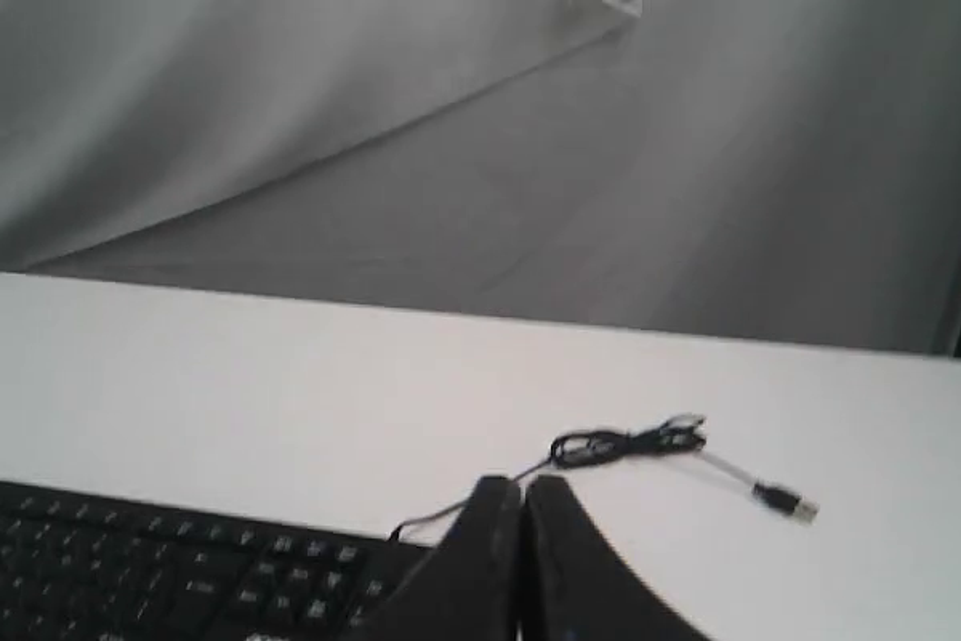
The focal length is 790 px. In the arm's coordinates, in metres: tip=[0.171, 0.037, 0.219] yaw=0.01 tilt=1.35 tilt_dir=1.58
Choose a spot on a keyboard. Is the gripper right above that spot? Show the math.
Keyboard: at (144, 609)
Where the gripper would land: below the picture
Gap right in the picture ≈ -0.192 m
Gap up in the picture ≈ 0.196 m
Picture right, in the arm's axes = (cos(yaw), sin(yaw)) = (cos(0.01), sin(0.01)) = (1.000, 0.010)
Picture up, in the arm's axes = (-sin(yaw), cos(yaw)) = (-0.010, 1.000)
Move = gap right · picture right + gap up · picture up = -0.192 · (1.000, 0.010) + 0.196 · (-0.010, 1.000) = (-0.194, 0.194) m
Target = tip + move = (0.171, 0.037) + (-0.194, 0.194) = (-0.023, 0.231) m
Distance to move = √((-0.194)² + 0.194²) = 0.274 m
Lined up (within 0.02 m)? 0.274 ≥ 0.02, so no
